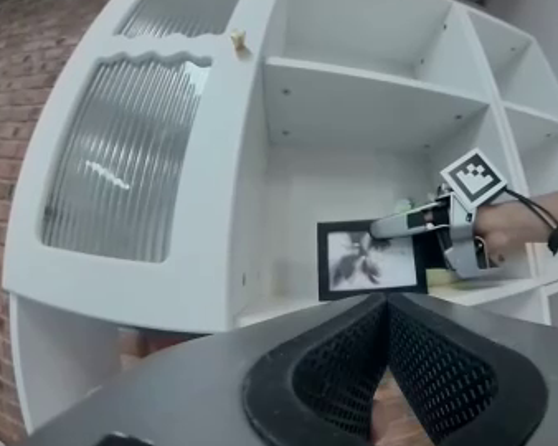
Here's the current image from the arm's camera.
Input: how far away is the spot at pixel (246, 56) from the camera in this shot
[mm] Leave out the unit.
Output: 289
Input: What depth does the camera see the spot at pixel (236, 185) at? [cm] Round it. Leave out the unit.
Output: 27
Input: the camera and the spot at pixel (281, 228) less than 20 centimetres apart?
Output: no
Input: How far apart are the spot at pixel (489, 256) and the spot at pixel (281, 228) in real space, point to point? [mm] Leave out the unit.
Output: 370
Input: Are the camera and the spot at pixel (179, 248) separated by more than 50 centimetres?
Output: no
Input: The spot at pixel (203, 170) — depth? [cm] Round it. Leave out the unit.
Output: 26
